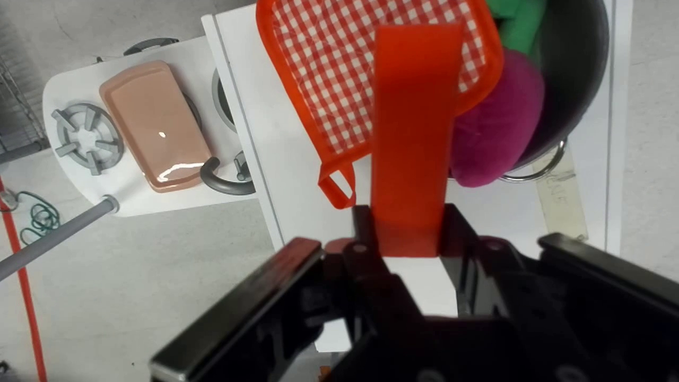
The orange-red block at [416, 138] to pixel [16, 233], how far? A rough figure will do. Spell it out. One thousand eight hundred thirty-one millimetres.
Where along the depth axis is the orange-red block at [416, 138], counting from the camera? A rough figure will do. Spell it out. One hundred fifty millimetres.
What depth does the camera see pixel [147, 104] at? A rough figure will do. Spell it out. Six hundred seventy-nine millimetres.
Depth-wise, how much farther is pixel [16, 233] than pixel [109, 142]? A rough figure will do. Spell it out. Seven hundred forty-one millimetres.
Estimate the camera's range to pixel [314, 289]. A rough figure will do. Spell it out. One hundred sixteen millimetres.
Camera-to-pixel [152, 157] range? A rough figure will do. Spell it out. Seven hundred eighteen millimetres.
